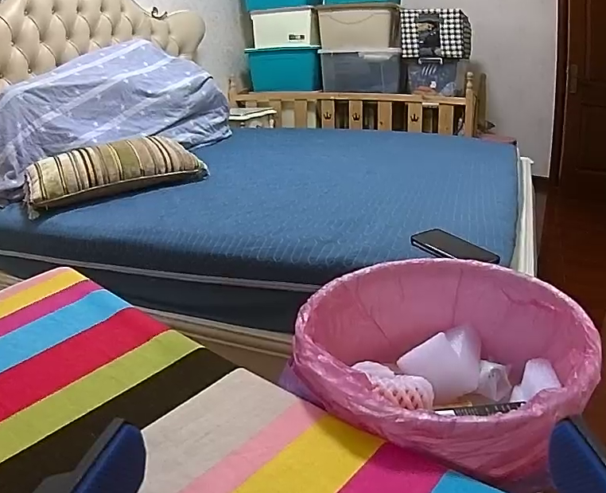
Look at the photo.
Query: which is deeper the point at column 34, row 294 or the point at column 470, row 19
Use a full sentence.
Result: Measured from the camera, the farther of the point at column 34, row 294 and the point at column 470, row 19 is the point at column 470, row 19.
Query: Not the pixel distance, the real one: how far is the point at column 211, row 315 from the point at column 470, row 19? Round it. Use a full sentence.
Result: Measured point to point, the point at column 211, row 315 and the point at column 470, row 19 are 3.52 m apart.
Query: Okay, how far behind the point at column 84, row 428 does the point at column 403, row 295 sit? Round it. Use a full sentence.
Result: The distance from the camera to the point at column 403, row 295 exceeds that to the point at column 84, row 428 by 0.17 m.
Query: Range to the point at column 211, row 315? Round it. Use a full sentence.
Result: The camera sees the point at column 211, row 315 at a depth of 1.01 m.
